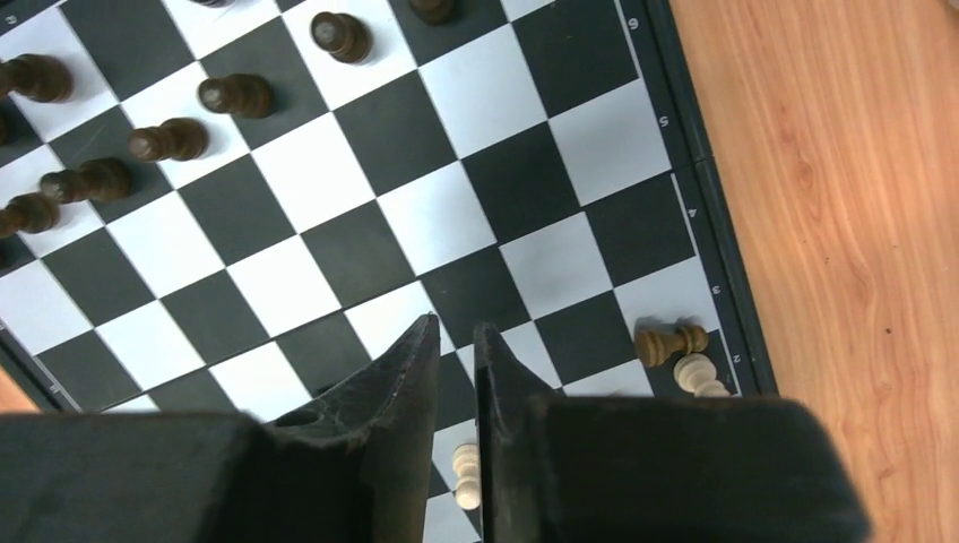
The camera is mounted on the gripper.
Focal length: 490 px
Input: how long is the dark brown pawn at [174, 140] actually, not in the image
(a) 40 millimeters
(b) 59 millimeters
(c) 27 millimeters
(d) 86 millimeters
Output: (c)
